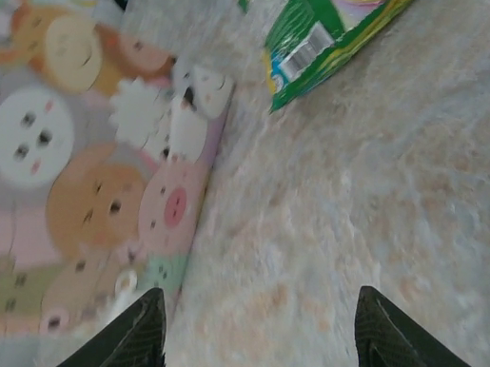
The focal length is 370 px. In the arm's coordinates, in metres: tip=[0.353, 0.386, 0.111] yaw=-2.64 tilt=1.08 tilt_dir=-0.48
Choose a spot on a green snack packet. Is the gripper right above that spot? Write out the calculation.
Green snack packet: at (319, 0)
Going straight down, the gripper lands at: (429, 311)
Offset right in the picture ≈ -0.019 m
Offset up in the picture ≈ 0.163 m
Picture right, in the arm's axes = (cos(yaw), sin(yaw)) = (cos(-2.64), sin(-2.64)) = (-0.877, -0.481)
Picture up, in the arm's axes = (-sin(yaw), cos(yaw)) = (0.481, -0.877)
Move = offset right · picture right + offset up · picture up = -0.019 · (-0.877, -0.481) + 0.163 · (0.481, -0.877) = (0.095, -0.134) m
New position = tip + move = (0.353, 0.386) + (0.095, -0.134) = (0.448, 0.252) m
Distance to move = √(0.095² + (-0.134)²) = 0.164 m
Lined up (within 0.02 m)? 0.164 ≥ 0.02, so no
